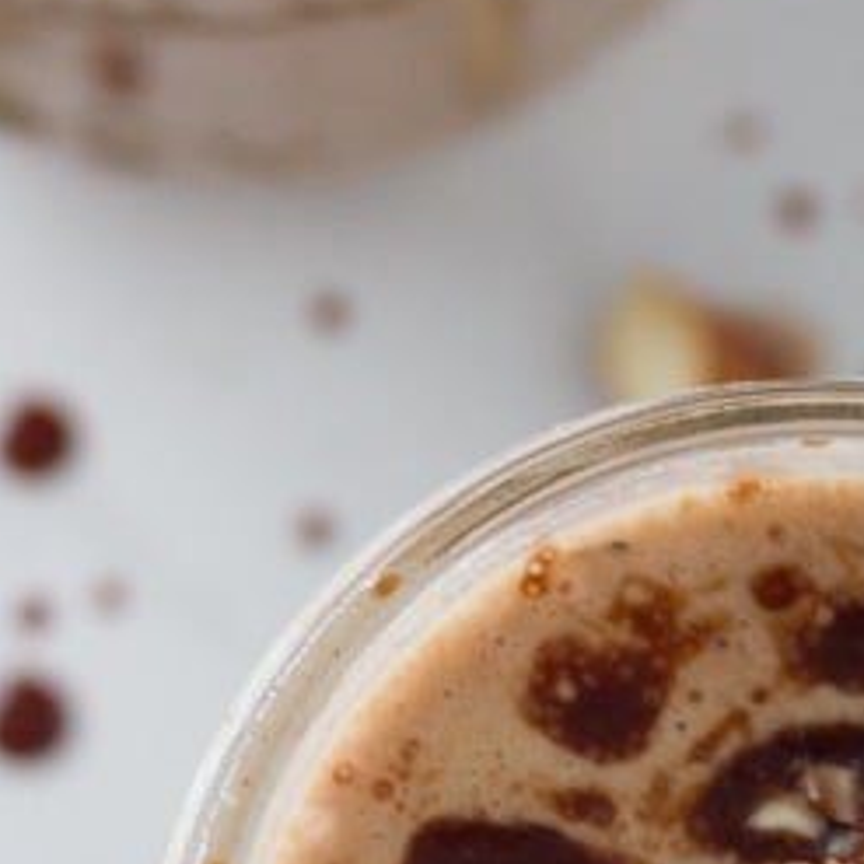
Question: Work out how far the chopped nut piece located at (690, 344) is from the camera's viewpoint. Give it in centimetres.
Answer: 47.5cm.

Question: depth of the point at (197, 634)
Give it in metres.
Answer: 0.474m.

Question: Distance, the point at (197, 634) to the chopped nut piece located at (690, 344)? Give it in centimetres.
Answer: 3.9cm.

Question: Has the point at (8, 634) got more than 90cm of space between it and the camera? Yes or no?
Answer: No.

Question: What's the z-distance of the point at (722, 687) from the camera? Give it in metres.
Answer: 0.396m.

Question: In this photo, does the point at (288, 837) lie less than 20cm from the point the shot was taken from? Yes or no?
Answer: No.

